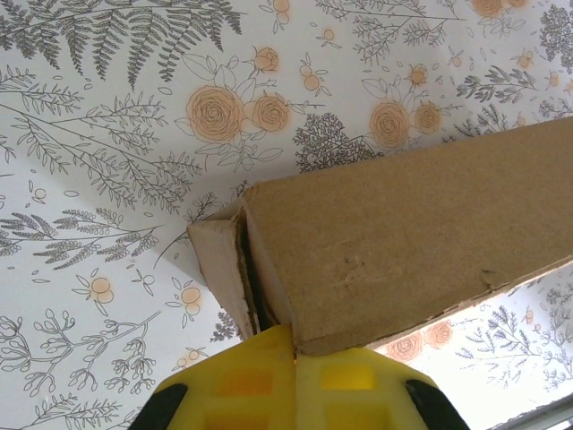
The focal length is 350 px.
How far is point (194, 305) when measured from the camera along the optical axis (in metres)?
0.246

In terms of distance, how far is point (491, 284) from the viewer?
3.66 inches

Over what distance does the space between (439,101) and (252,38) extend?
17.7 cm

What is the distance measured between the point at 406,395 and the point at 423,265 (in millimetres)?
42

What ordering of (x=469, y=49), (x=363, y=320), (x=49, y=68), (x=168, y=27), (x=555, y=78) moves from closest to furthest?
(x=363, y=320) < (x=49, y=68) < (x=168, y=27) < (x=469, y=49) < (x=555, y=78)

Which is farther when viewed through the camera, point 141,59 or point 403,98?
point 403,98

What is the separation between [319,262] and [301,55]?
0.736 feet

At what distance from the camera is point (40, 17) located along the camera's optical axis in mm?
209

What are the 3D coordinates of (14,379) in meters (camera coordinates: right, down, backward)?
(-0.167, 0.100, -0.211)

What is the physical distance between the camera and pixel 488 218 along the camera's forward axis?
0.110 metres

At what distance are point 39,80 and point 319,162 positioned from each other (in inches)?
7.56

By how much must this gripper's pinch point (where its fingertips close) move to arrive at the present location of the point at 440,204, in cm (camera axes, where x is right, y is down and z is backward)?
(4.6, -3.8, -1.7)

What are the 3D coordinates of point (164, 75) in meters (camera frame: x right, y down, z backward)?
(-0.085, -0.095, -0.235)

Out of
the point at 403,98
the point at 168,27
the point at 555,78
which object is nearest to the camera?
the point at 168,27

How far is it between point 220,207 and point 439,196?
0.169 meters

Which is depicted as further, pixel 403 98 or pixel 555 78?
pixel 555 78

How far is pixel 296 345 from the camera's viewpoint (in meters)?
0.078

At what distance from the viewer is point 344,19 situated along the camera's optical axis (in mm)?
280

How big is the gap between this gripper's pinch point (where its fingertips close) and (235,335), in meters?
0.177

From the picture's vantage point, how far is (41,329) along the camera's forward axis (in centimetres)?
21.4

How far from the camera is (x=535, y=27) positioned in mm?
356

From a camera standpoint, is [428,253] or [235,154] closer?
[428,253]

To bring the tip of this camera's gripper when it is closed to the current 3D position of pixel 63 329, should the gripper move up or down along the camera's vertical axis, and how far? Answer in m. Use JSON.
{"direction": "down", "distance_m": 0.038}

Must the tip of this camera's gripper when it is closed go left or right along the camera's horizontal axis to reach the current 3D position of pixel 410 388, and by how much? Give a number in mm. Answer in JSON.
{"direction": "right", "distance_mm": 19}

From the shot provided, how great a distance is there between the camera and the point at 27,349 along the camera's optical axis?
212mm

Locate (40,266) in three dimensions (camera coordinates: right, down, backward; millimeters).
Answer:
(-154, 31, -213)

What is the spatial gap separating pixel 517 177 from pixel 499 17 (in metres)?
0.302
